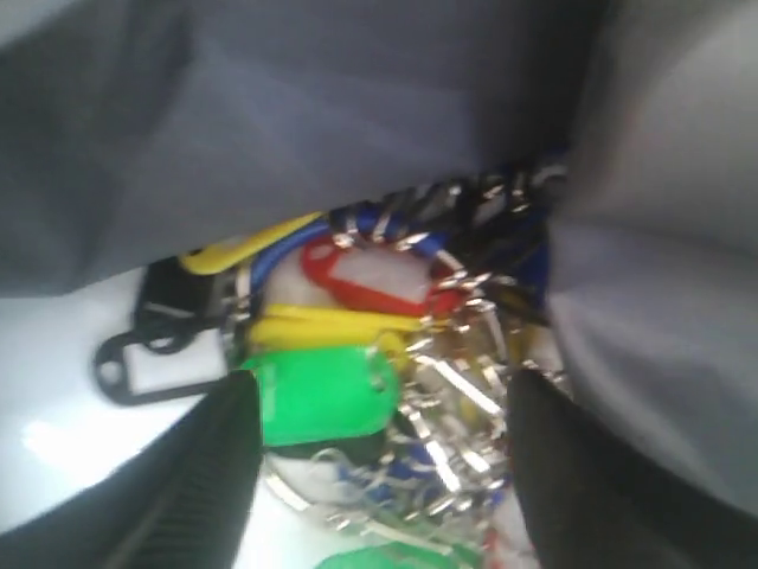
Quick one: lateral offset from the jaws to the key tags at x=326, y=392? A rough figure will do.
15 millimeters left
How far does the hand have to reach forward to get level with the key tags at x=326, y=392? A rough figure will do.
33 millimeters
